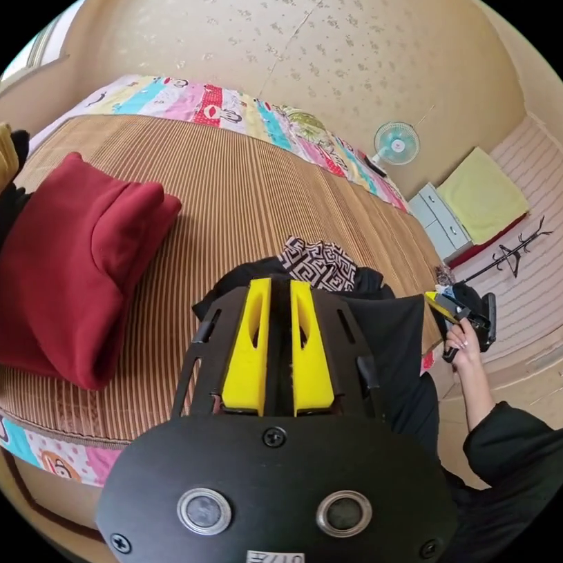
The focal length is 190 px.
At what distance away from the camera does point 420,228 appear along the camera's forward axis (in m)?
1.348

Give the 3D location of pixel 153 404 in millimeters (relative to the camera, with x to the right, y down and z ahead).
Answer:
(-184, 173, 207)

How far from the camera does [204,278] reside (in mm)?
343

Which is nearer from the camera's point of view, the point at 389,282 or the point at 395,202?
the point at 389,282

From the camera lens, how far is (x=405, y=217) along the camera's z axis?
1.268 metres

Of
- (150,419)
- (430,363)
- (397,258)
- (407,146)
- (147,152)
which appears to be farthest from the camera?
(407,146)

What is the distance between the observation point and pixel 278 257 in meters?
0.431

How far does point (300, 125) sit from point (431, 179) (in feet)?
7.643

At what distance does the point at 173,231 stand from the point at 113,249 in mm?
187

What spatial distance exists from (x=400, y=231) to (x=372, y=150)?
1368mm

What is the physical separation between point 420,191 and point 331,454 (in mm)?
3324

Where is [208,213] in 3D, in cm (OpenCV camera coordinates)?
(-17.0, -15.8, 42.0)

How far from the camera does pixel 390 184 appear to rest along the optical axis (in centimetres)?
161.9

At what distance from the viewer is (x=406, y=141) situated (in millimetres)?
1285

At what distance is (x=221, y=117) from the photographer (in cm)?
73.2

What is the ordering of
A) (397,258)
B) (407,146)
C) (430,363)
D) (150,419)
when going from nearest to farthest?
(150,419) → (430,363) → (397,258) → (407,146)

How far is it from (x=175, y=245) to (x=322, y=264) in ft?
1.129

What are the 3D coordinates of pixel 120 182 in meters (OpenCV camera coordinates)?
(-0.309, -0.193, 0.269)

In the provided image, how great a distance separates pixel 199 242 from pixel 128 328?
214 millimetres

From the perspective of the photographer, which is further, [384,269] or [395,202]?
[395,202]

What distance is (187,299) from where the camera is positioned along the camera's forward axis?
311mm

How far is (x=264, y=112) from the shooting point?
3.465ft
